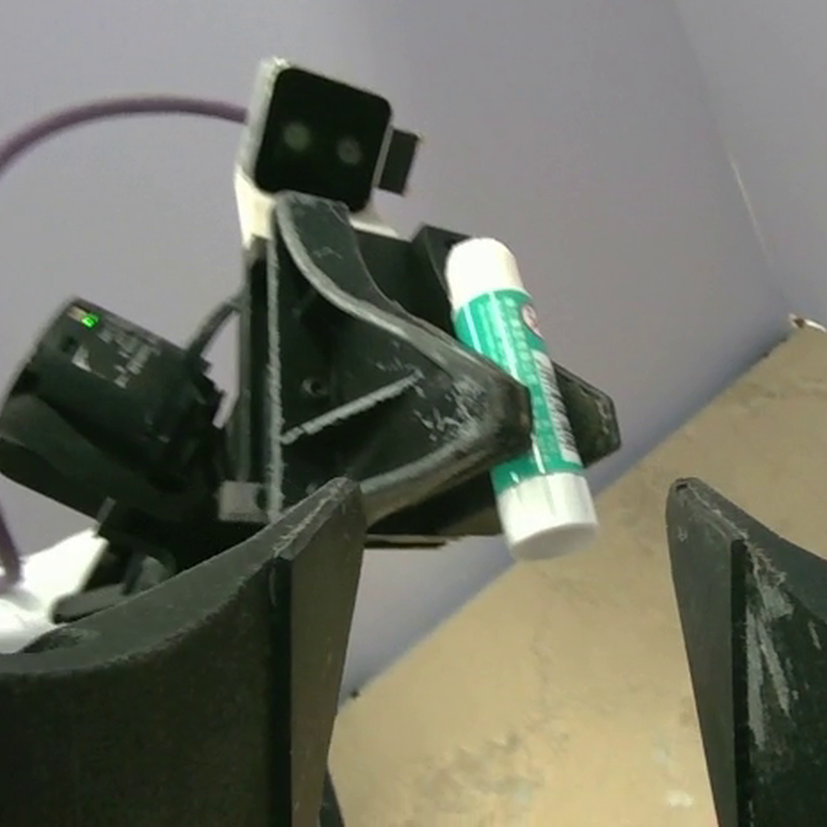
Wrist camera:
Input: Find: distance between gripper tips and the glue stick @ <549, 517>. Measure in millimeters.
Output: Approx. 9 millimeters.
